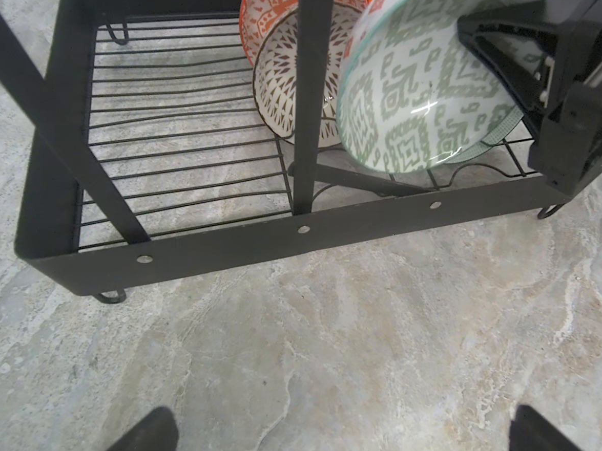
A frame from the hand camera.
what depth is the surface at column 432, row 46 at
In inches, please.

8.1 in

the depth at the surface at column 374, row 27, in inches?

6.0 in

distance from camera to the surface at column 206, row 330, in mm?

254 mm

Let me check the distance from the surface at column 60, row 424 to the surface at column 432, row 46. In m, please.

0.313 m

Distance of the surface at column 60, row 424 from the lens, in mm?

228 mm

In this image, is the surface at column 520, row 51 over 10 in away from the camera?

No

